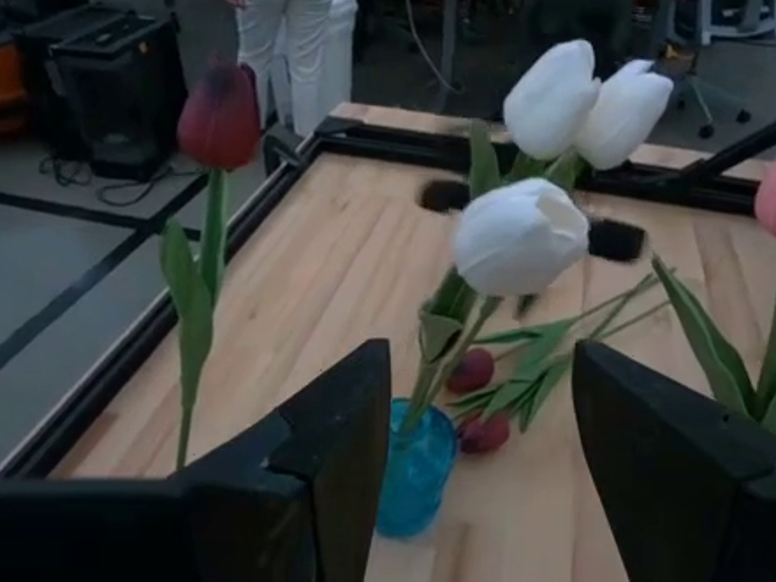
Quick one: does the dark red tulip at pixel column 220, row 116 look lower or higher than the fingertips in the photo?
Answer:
The dark red tulip at pixel column 220, row 116 is higher in the photo.
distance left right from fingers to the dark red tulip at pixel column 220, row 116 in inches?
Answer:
Around 3.8 inches to the left.
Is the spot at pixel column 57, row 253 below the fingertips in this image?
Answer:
No.
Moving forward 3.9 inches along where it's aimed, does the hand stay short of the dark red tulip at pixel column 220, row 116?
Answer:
yes
